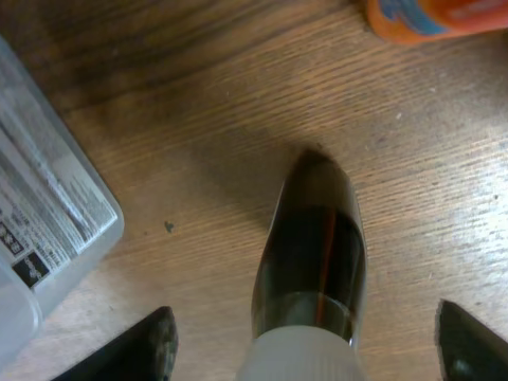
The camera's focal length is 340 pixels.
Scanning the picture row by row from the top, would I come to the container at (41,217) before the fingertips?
yes
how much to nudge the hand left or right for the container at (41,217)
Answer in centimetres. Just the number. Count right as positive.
-9.4
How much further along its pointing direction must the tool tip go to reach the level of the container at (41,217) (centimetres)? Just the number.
3.7
